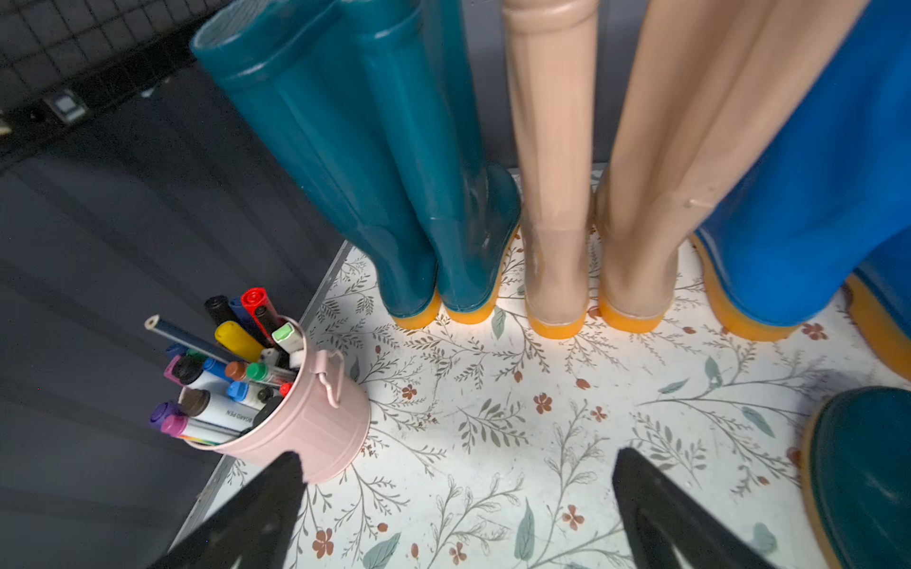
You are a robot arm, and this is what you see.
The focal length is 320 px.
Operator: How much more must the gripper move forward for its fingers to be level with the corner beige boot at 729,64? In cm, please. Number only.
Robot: 10.3
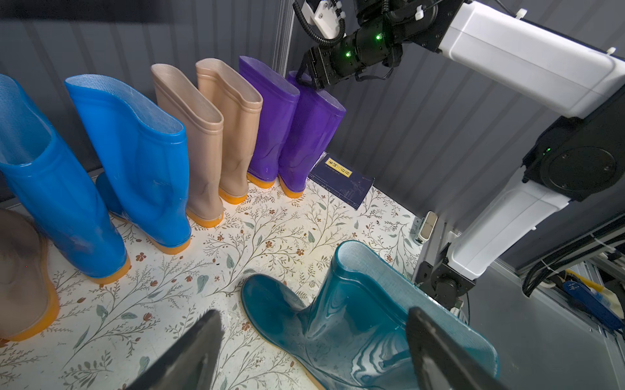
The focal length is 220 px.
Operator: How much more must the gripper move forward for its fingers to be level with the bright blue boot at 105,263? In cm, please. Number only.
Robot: 19.6
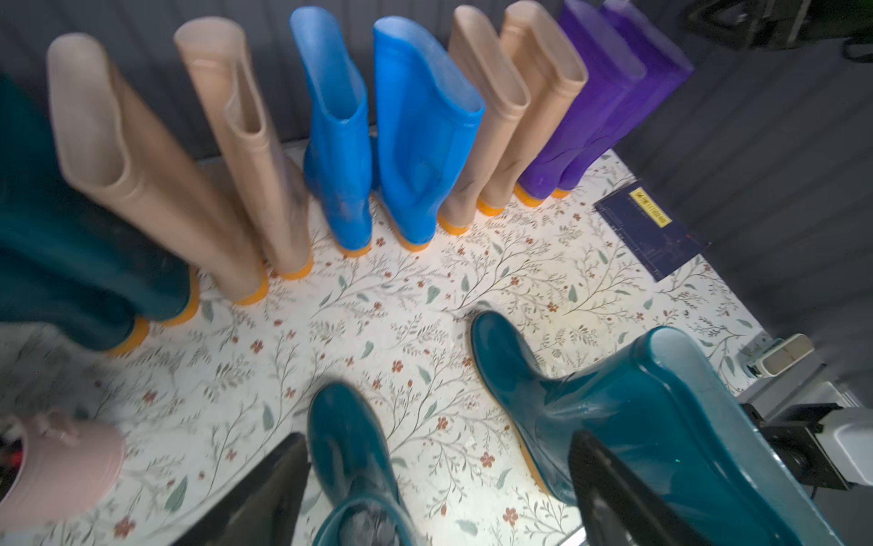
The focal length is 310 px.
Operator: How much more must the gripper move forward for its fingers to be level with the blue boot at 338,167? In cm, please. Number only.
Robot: 26.8
